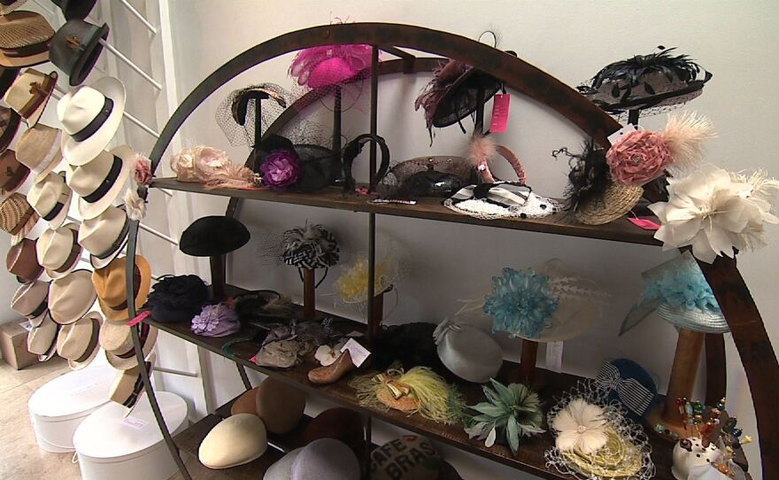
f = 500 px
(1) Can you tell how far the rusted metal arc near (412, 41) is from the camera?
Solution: 1164 millimeters
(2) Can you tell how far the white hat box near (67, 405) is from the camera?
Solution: 2317 millimeters
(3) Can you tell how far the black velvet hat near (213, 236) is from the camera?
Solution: 1746 millimeters
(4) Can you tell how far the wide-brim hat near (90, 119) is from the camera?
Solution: 1613 millimeters
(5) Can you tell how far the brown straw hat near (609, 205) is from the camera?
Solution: 993 millimeters
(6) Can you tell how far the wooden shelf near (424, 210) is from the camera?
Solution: 1128 millimeters
